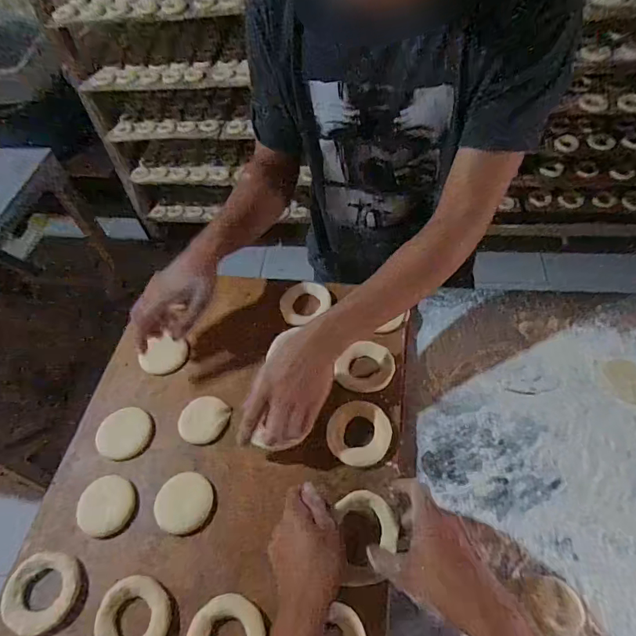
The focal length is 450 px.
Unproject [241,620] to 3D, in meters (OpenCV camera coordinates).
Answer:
(-0.077, 0.304, 0.453)

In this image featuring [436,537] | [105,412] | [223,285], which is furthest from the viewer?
[223,285]

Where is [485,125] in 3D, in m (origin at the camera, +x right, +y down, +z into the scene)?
(0.203, -0.232, 0.545)

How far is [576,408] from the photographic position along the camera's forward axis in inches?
22.69

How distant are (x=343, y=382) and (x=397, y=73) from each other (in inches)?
15.40

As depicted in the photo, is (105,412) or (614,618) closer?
(614,618)

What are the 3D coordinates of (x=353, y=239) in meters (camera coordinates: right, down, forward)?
(0.060, -0.132, 0.761)

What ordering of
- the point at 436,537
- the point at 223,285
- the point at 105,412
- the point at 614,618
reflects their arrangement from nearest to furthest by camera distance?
the point at 436,537, the point at 614,618, the point at 105,412, the point at 223,285

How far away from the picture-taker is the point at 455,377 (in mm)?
623

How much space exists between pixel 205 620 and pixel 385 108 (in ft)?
2.054

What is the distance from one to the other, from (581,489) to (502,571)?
0.136 meters

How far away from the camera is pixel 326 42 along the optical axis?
0.565 metres

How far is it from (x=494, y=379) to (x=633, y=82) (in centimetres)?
127.9

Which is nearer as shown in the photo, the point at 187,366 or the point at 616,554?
the point at 616,554

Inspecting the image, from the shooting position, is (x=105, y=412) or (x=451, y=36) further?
(x=105, y=412)

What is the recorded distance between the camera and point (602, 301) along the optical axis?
0.669 m

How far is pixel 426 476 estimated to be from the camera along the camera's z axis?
55.0 cm

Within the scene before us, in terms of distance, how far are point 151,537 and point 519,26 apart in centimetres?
70.1

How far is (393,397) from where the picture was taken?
58.5cm

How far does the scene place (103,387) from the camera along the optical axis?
63.7 cm

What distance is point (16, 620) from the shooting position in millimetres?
467

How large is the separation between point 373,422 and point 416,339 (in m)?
0.163

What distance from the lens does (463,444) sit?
22.39 inches
